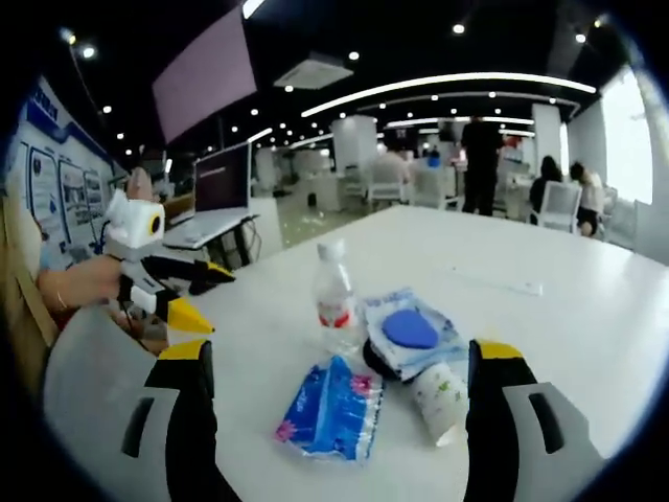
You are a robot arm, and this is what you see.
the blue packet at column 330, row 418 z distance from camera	185 mm.
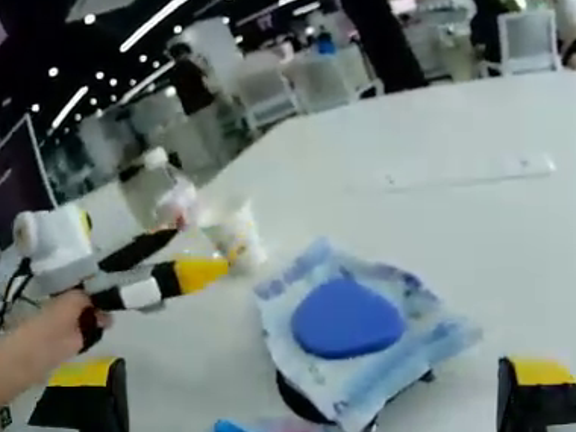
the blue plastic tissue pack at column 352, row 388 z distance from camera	171 mm.
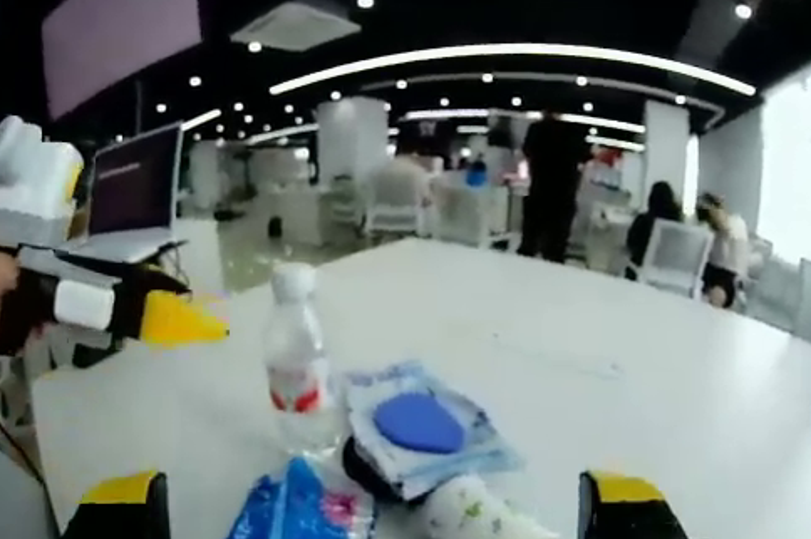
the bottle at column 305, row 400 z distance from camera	270 mm.
